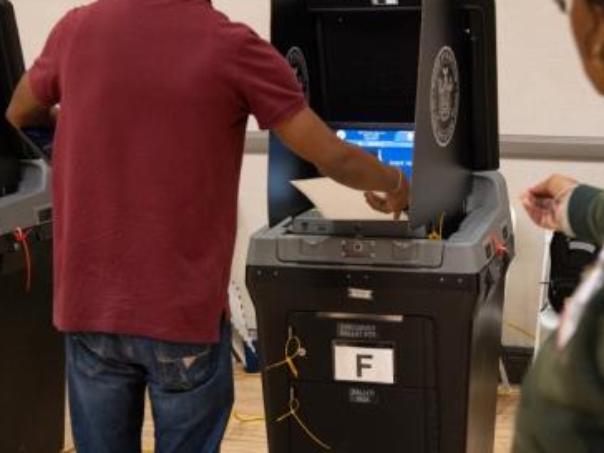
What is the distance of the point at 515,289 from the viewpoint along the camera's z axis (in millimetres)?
4015

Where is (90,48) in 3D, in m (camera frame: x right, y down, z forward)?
(-0.38, -0.32, 1.99)

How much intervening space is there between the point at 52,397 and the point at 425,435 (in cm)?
129

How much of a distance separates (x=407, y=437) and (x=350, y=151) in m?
0.75

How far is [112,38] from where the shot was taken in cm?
197

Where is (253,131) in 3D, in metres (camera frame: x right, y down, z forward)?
(-0.19, -0.37, 4.28)

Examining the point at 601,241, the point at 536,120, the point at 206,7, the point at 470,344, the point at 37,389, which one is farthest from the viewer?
the point at 536,120

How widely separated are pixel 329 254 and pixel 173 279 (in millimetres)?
461

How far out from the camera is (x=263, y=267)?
2.43 meters

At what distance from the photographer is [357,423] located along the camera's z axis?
2481 mm

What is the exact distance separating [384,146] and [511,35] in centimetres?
138

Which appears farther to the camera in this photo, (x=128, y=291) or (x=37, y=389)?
(x=37, y=389)

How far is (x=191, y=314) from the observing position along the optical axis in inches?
81.0

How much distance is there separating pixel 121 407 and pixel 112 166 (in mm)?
507

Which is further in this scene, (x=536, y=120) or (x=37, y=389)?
(x=536, y=120)

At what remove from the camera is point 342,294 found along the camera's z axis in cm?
239

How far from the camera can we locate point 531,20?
377cm

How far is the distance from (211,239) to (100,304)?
9.5 inches

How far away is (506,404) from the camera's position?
387 cm

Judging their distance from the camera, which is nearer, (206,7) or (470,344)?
(206,7)

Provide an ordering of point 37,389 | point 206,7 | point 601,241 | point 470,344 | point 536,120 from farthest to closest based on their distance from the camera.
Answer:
1. point 536,120
2. point 37,389
3. point 470,344
4. point 206,7
5. point 601,241

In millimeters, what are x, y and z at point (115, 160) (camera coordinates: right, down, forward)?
(-336, -120, 1986)

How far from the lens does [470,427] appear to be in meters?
2.48
